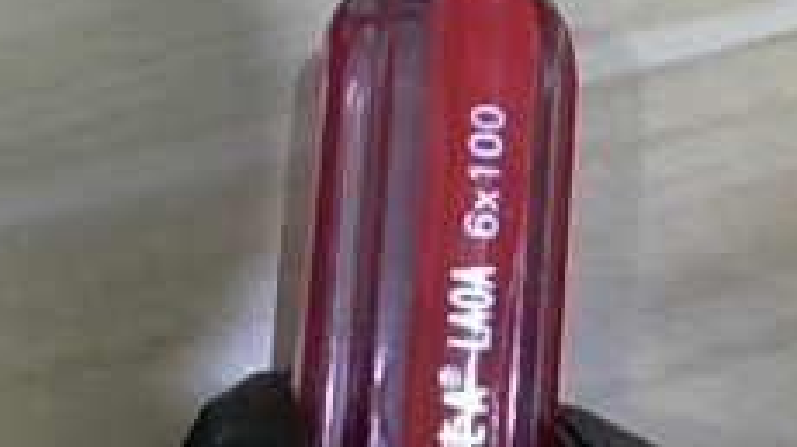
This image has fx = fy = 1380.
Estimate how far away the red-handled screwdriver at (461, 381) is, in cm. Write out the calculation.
Actual span ≈ 2.2 cm
Endpoints: (289, 367), (555, 389)
Span in pixels = √((555 - 289)² + (389 - 367)²) = 267 px
Depth = focal length · actual span / span in pixels = 1380 · 2.2 / 267 = 11.4 cm
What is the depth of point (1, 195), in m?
0.129
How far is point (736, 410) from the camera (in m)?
0.130
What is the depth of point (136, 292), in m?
0.128
